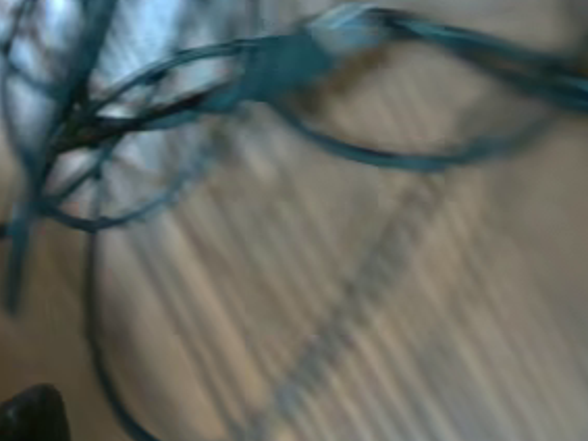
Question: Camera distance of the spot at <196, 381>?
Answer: Depth: 0.245 metres.

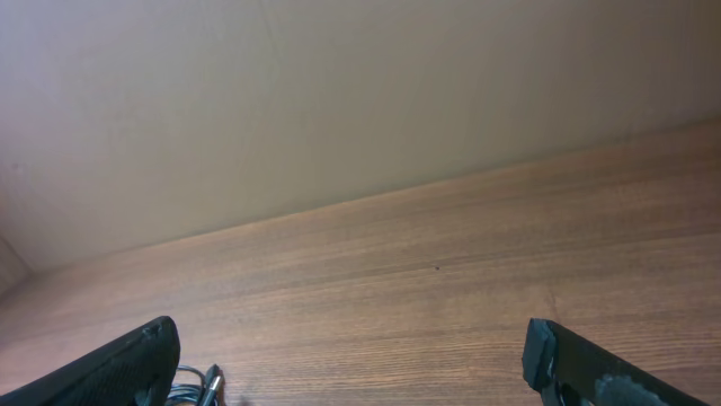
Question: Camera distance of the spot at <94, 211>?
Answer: Depth: 0.793 metres.

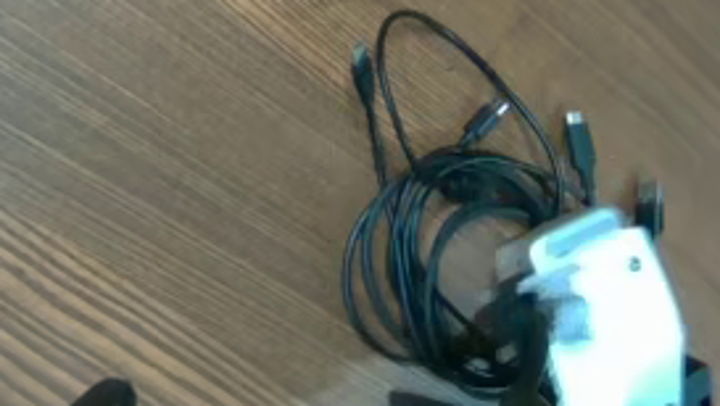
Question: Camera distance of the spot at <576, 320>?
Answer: Depth: 0.278 metres.

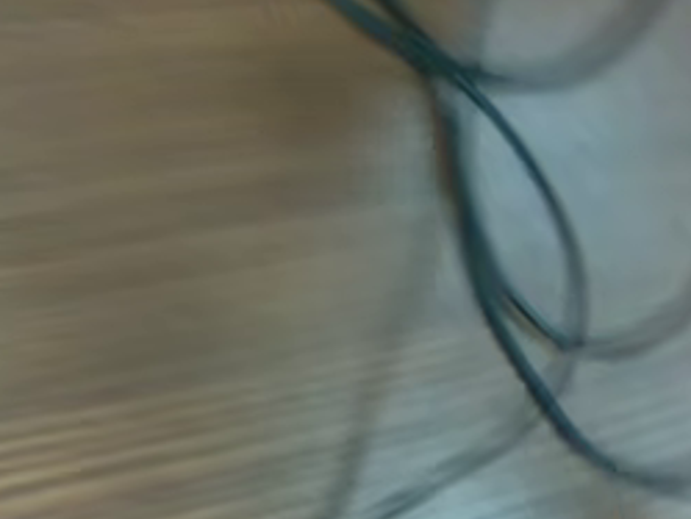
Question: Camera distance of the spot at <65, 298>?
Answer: Depth: 0.256 metres.

